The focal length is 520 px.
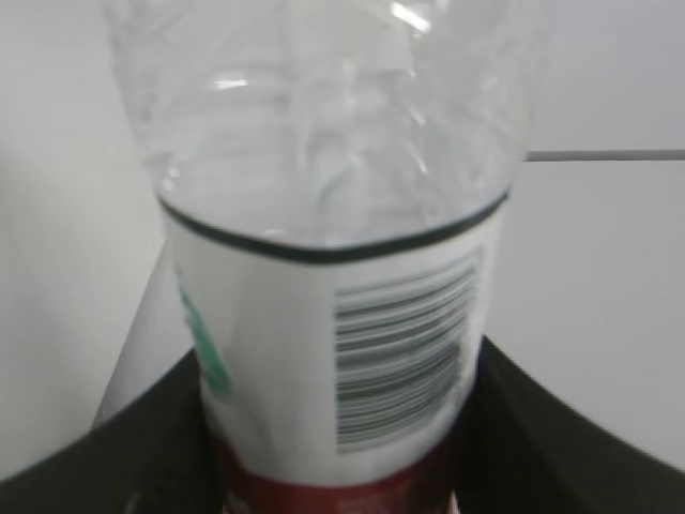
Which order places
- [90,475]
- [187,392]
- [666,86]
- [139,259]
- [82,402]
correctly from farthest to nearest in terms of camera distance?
[666,86]
[139,259]
[82,402]
[187,392]
[90,475]

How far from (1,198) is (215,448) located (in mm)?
233

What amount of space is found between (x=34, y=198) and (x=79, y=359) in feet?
0.320

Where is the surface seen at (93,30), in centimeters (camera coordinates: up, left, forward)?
(13.0, 15.7, 33.2)

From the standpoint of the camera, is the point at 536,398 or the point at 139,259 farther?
the point at 139,259

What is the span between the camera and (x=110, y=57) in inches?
13.64

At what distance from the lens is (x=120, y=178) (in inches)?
14.00

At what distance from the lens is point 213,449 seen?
0.091 meters

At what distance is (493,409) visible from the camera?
0.082 meters

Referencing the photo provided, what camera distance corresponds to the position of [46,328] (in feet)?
0.948

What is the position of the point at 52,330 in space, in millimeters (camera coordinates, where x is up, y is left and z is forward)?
(-51, 162, 293)

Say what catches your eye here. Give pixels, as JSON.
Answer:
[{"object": "bottle", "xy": [333, 268]}]

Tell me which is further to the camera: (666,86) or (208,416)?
(666,86)

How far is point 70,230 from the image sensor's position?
308 millimetres

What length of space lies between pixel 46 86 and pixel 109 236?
0.318ft

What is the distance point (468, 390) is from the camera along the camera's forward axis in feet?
0.308

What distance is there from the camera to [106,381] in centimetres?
33.5

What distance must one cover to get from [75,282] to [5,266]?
49 millimetres
